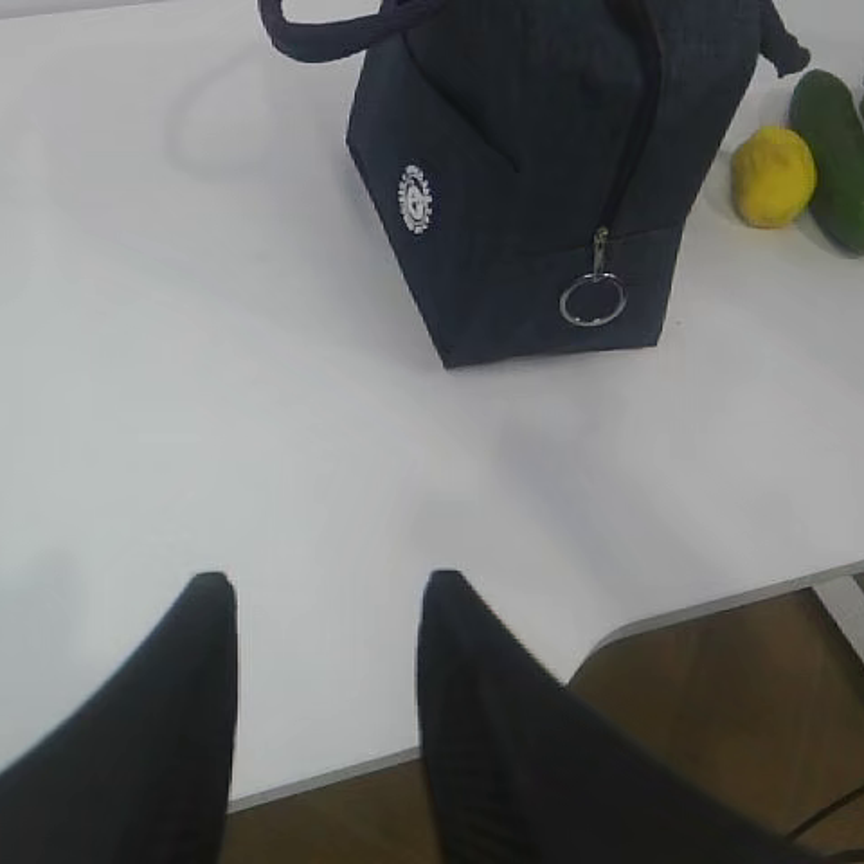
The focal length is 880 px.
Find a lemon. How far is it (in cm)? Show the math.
Position in the image: (776, 175)
Edge pixels: (774, 126), (774, 227)
Size in pixels = 227 - 126 = 101 px
Physical size ≈ 5.4 cm
Distance = focal length · physical size / size in pixels = 880 · 5.4 / 101 = 47.0 cm
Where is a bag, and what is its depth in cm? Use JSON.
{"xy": [528, 162], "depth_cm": 34.5}
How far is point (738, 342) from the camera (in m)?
0.44
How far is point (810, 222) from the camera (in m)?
0.50
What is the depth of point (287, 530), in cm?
36.8
